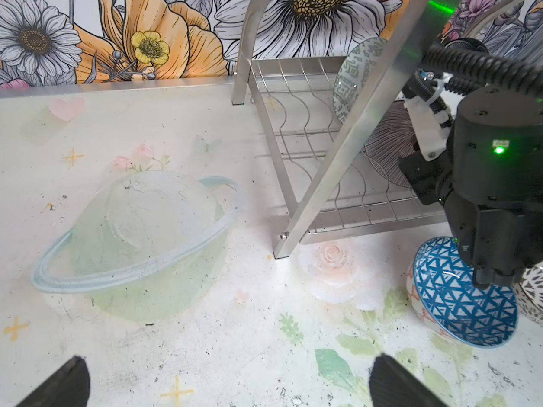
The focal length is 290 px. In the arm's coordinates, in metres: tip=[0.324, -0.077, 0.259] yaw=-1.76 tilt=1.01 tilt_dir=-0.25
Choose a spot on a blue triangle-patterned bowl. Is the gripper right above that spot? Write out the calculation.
Blue triangle-patterned bowl: pixel (477, 315)
Where the gripper would land: (209, 391)
Gap right in the image ≈ 0.320 m
Gap up in the image ≈ 0.069 m
Image right, in the arm's axes = (cos(yaw), sin(yaw)) = (cos(-1.76), sin(-1.76)) = (-0.188, -0.982)
Image up, in the arm's axes = (-sin(yaw), cos(yaw)) = (0.982, -0.188)
Move = gap right · image right + gap up · image up = 0.320 · (-0.188, -0.982) + 0.069 · (0.982, -0.188) = (0.008, -0.327) m
New position = tip + move = (0.324, -0.077) + (0.008, -0.327) = (0.332, -0.404) m
Distance to move = √(0.008² + (-0.327)²) = 0.327 m
Lined up (within 0.02 m)? 0.327 ≥ 0.02, so no
